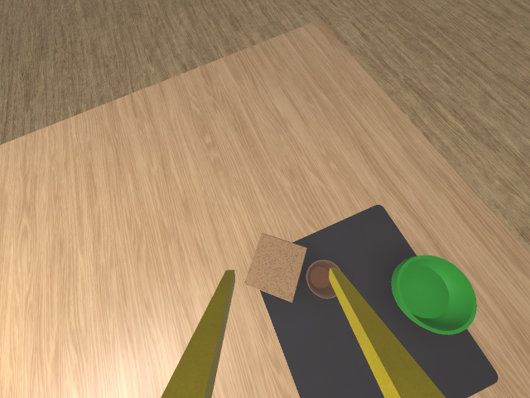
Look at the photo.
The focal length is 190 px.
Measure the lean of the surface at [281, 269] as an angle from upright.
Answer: 90 degrees
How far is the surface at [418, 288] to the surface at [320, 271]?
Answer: 13.6 cm
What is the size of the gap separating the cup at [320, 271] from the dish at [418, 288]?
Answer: 7.0 cm
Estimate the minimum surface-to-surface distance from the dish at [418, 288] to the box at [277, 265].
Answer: 12.2 cm
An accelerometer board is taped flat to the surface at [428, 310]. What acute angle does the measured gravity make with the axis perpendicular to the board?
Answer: 0 degrees
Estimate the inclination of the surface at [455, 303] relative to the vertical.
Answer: 25 degrees
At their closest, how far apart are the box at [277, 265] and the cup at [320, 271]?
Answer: 0.8 cm
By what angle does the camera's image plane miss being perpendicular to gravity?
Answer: 20 degrees
